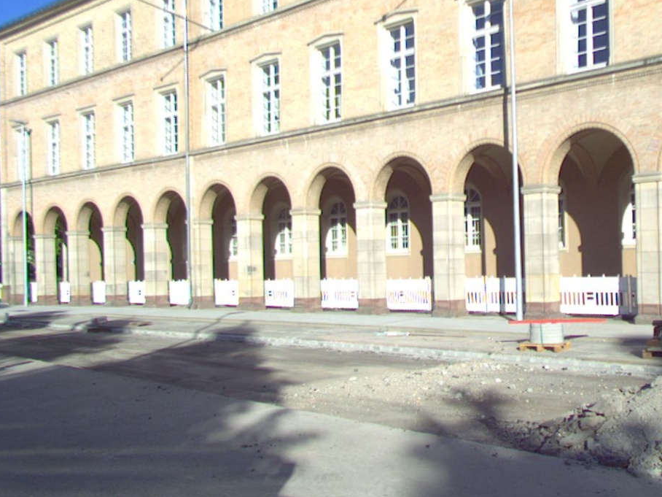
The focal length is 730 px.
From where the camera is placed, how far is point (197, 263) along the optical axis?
29028mm

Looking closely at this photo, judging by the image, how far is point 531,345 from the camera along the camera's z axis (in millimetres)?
13400

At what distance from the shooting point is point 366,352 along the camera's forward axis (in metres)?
15.9

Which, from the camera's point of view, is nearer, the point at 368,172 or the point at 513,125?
the point at 513,125

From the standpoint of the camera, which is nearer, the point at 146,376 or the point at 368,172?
the point at 146,376

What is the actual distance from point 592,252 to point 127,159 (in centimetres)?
2126

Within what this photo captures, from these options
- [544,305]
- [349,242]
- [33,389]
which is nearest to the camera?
[33,389]

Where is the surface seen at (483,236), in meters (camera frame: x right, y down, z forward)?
(4.93, -0.38, 22.98)

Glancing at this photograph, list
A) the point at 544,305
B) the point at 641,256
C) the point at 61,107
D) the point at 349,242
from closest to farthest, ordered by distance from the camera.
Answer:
the point at 544,305 → the point at 641,256 → the point at 349,242 → the point at 61,107

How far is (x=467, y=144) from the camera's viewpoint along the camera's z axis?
64.5 feet

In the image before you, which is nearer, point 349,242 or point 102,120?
point 349,242

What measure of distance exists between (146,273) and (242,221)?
650 cm

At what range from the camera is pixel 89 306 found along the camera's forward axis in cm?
3568

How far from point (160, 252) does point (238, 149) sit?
6.66 m

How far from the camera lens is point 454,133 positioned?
1995 cm

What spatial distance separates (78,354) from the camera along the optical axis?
1700cm

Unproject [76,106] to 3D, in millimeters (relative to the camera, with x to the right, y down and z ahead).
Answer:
(-11451, -6303, 35290)

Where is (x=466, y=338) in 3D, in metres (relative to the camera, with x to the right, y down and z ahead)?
(3.02, 1.94, 15.92)

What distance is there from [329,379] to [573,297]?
9079 mm

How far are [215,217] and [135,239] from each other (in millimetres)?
6297

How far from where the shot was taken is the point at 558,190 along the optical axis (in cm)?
1817

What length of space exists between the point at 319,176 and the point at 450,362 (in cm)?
1216

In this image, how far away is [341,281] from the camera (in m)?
24.5
